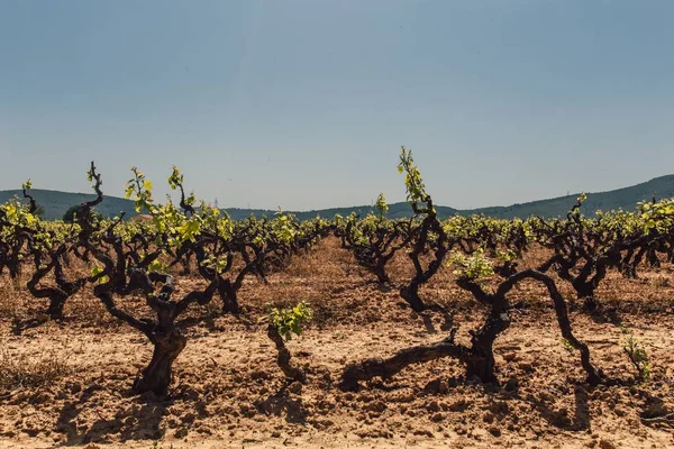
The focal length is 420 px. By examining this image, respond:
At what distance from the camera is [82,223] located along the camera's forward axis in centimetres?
1024

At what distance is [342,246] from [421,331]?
26508 mm

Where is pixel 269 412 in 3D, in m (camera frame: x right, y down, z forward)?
(-1.17, 3.23, 7.16)

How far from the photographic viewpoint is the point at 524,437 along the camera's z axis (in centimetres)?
629

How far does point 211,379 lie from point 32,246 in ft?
43.4

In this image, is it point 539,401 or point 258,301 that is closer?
point 539,401

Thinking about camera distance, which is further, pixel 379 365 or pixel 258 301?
pixel 258 301

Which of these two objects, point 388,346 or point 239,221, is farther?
point 239,221

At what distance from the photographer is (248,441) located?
6371 mm

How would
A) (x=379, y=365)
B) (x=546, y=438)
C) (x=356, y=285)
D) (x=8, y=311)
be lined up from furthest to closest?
(x=356, y=285), (x=8, y=311), (x=379, y=365), (x=546, y=438)

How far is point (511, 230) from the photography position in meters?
36.4

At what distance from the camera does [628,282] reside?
17.6 meters

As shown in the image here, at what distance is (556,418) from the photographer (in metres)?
6.66

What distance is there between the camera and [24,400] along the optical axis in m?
7.42

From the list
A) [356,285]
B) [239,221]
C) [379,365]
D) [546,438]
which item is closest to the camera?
[546,438]

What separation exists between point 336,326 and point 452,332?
4928 mm

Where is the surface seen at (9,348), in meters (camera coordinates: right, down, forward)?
(-8.08, 3.06, 10.30)

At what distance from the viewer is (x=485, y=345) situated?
792 cm

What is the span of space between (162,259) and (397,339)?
72.3 feet

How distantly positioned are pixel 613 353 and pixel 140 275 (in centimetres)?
1027

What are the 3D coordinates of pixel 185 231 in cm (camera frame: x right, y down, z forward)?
(-265, 13, 731)

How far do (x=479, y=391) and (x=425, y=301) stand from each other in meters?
7.36

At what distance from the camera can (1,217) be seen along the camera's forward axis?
52.5 feet
